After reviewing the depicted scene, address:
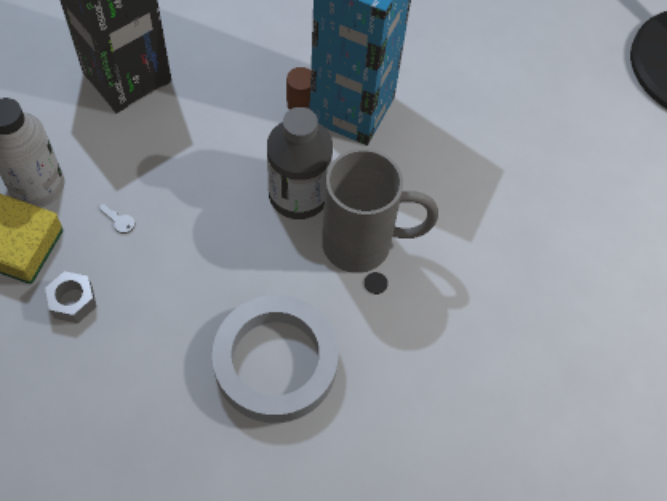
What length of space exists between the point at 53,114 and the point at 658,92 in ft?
2.059

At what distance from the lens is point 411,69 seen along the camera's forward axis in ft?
3.155

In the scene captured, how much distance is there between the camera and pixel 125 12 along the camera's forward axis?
0.813 meters

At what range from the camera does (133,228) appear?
2.818 feet

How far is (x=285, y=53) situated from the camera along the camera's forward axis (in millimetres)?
964

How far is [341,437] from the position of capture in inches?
30.62

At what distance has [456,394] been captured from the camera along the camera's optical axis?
0.799m

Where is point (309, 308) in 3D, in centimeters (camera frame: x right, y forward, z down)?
(-2.1, 80.4, 5.1)

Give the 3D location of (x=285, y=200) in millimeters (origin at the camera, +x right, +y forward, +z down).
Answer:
(-45, 845, -47)

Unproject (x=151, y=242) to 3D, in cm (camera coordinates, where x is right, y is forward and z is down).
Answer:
(-17.3, 85.4, -0.8)

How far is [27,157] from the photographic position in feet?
2.605

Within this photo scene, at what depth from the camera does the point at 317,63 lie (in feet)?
2.741

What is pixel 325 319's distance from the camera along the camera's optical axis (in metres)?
0.800
